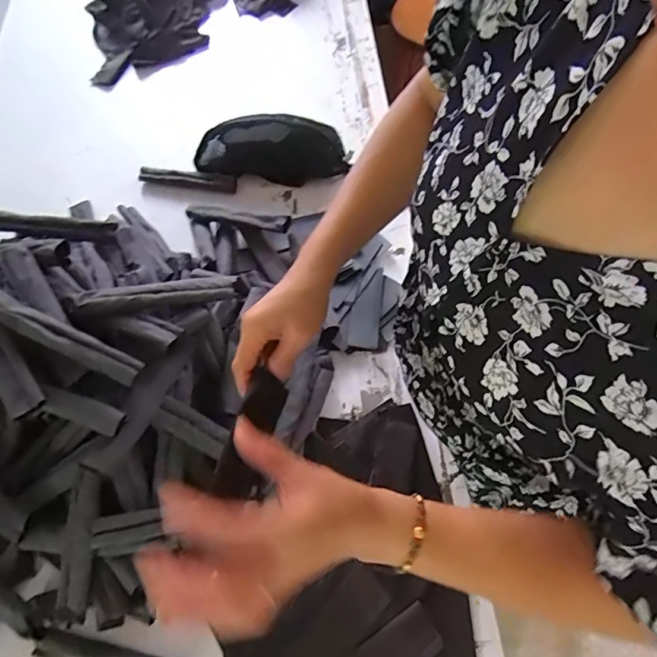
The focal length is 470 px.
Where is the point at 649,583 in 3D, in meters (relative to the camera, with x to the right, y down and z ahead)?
(0.183, 0.145, 0.269)

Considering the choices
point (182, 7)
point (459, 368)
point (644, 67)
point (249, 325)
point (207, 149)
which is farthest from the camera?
point (182, 7)

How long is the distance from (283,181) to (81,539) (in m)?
0.669

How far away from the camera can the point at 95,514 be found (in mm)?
549

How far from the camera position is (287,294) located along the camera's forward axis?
42.8cm

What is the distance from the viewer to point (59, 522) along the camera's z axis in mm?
570

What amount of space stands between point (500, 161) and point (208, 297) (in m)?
0.419

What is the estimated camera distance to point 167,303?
22.78 inches

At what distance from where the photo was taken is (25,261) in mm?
559

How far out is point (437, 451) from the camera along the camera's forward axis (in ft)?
2.157

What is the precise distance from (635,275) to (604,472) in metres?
0.113

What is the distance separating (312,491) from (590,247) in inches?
9.18

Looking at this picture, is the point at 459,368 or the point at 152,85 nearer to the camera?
the point at 459,368

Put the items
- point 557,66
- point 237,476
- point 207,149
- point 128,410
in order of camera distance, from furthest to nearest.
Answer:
1. point 207,149
2. point 128,410
3. point 237,476
4. point 557,66

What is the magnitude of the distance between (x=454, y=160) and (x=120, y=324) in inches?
16.36

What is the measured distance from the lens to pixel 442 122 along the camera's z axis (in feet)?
1.116

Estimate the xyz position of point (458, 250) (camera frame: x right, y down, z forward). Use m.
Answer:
(0.085, -0.051, 0.309)

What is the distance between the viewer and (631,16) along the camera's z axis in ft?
0.649

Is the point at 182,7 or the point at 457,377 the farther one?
the point at 182,7

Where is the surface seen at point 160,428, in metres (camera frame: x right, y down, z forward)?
(-0.204, 0.121, 0.572)

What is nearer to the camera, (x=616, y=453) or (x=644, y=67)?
(x=644, y=67)

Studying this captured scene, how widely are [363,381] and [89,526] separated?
396mm

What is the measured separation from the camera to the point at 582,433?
261 mm
